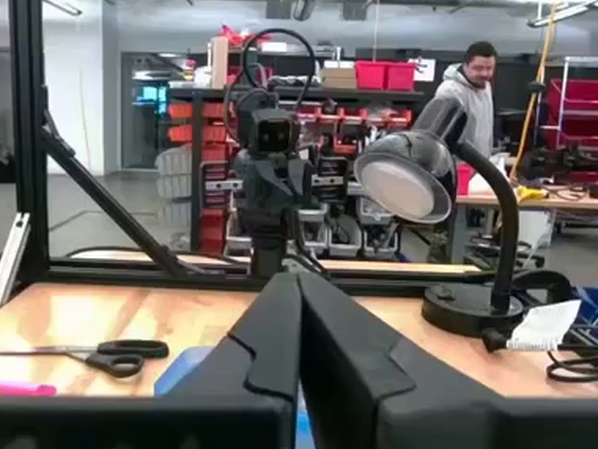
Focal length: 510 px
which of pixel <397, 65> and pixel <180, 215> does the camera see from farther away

pixel <180, 215>

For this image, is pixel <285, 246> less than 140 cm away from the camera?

yes

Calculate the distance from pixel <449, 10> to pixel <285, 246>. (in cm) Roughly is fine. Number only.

460

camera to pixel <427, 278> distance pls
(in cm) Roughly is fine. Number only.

81

